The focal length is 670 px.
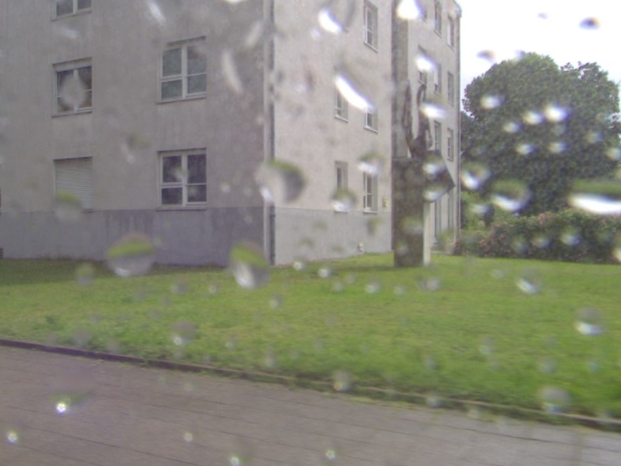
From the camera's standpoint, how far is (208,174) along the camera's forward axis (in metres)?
16.6

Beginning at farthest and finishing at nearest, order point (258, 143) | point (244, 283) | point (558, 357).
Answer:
point (258, 143) → point (244, 283) → point (558, 357)

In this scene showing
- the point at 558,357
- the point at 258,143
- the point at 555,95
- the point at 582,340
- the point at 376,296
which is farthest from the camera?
the point at 555,95

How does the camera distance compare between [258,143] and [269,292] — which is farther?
[258,143]

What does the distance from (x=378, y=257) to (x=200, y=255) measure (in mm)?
6299

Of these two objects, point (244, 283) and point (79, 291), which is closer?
point (79, 291)

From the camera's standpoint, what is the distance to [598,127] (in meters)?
66.2

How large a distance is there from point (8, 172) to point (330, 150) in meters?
9.82

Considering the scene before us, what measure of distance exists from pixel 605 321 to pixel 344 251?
484 inches

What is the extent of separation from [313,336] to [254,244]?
347 inches

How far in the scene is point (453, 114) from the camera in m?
35.8

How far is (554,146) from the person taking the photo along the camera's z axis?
225 feet

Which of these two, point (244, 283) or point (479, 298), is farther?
point (244, 283)

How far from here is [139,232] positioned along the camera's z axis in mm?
17387

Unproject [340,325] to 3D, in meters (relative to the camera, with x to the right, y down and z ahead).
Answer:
(0.33, 1.06, 8.18)

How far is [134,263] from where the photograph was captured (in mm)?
16543

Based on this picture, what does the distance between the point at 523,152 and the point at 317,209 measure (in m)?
60.1

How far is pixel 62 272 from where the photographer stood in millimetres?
14138

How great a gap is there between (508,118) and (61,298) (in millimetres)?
65004

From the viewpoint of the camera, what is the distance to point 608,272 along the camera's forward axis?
17835 mm

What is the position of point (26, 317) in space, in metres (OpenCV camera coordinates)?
(-3.63, 1.05, 8.09)

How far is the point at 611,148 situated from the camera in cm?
6717

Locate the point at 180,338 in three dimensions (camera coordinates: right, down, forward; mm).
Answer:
(-1410, 1100, 7128)
